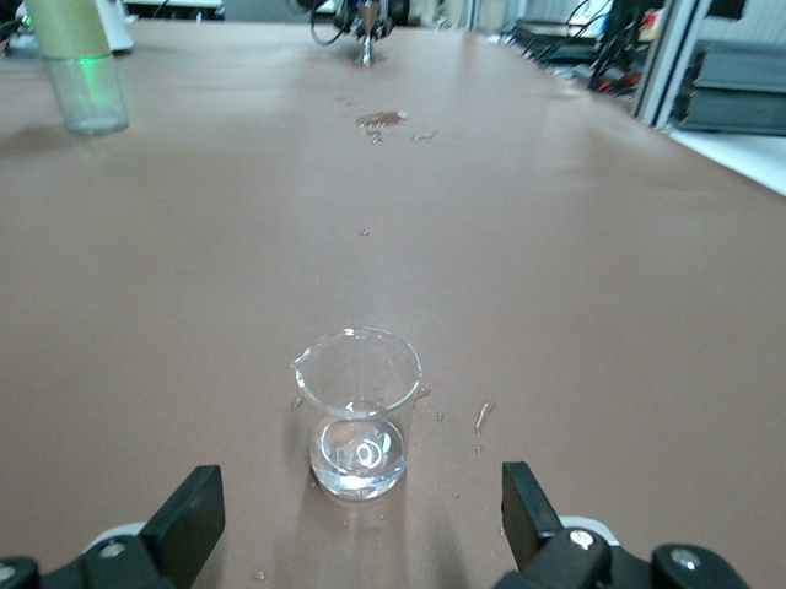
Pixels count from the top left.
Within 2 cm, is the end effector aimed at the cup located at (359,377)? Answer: Yes
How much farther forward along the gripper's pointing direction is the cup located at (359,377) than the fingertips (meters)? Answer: 0.103 m
